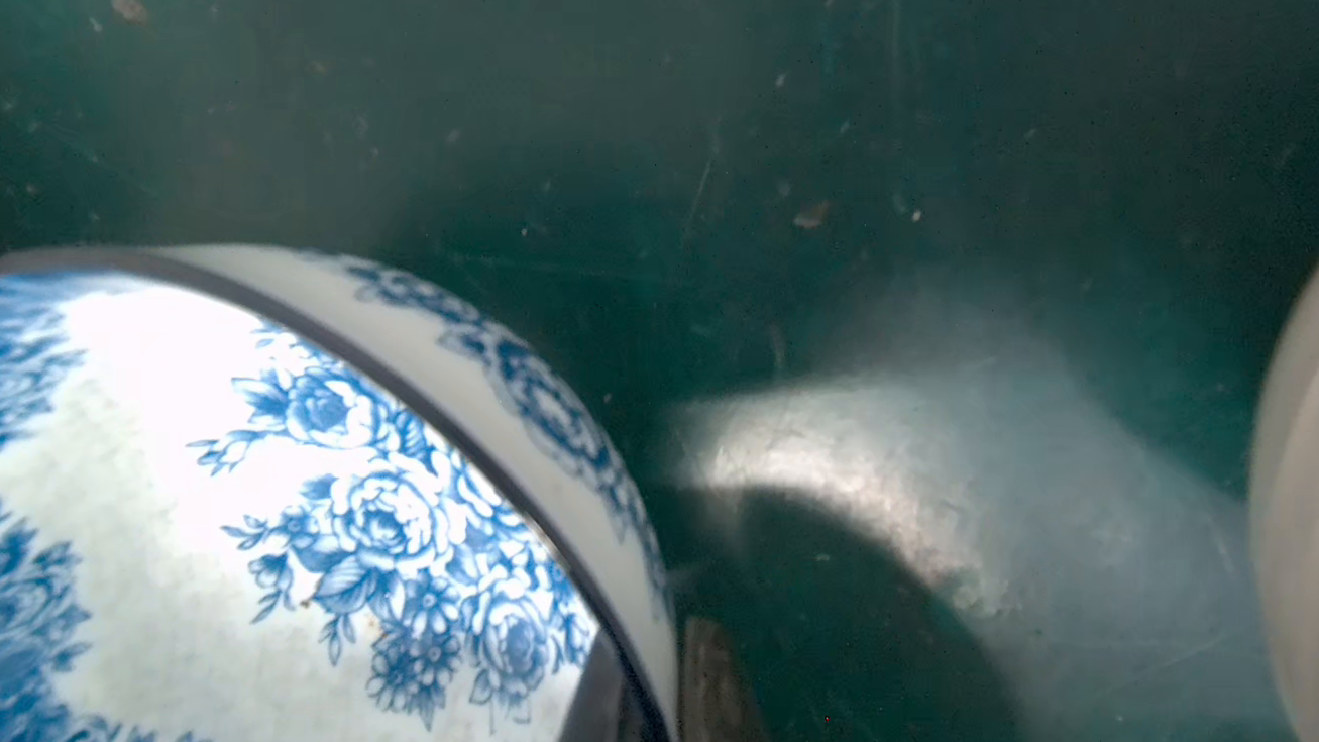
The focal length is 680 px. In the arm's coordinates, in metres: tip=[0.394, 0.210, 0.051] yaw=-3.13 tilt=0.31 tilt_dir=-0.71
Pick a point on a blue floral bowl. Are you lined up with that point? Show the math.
Blue floral bowl: at (246, 527)
Spot straight below the gripper: (682, 519)
Offset right in the image ≈ -0.076 m
Offset up in the image ≈ 0.002 m
Image right, in the arm's axes = (cos(yaw), sin(yaw)) = (cos(-3.13), sin(-3.13)) = (-1.000, -0.012)
Image up, in the arm's axes = (-sin(yaw), cos(yaw)) = (0.012, -1.000)
Move = offset right × image right + offset up × image up = -0.076 × (-1.000, -0.012) + 0.002 × (0.012, -1.000) = (0.076, -0.001) m
Target = tip + move = (0.394, 0.210) + (0.076, -0.001) = (0.470, 0.209) m
Length of the move = √(0.076² + (-0.001)²) = 0.076 m
Lined up (within 0.02 m)? 0.076 ≥ 0.02, so no
